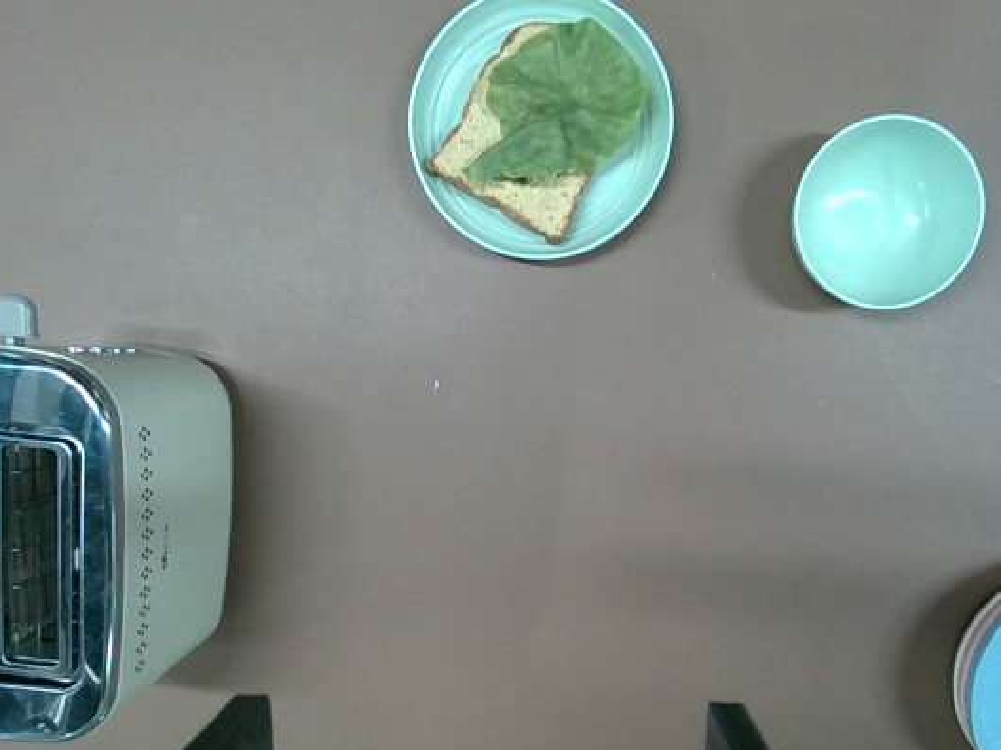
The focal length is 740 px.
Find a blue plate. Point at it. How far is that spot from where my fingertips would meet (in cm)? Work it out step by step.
Where the fingertips would meet: at (489, 742), depth ≈ 16.4 cm
Blue plate: at (625, 181), depth ≈ 56.8 cm
Forward = object depth - fingertip depth = 56.8 - 16.4 = 40.4 cm
Right of the fingertips ≈ 8.0 cm
Down from the fingertips ≈ -28.1 cm
Straight-line distance = sqrt(forward^2 + right^2 + down^2) = sqrt(40.4^2 + 8.0^2 + (-28.1)^2) = 49.9 cm
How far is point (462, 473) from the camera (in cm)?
61.2
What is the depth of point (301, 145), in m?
0.579
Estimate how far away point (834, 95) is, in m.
0.562
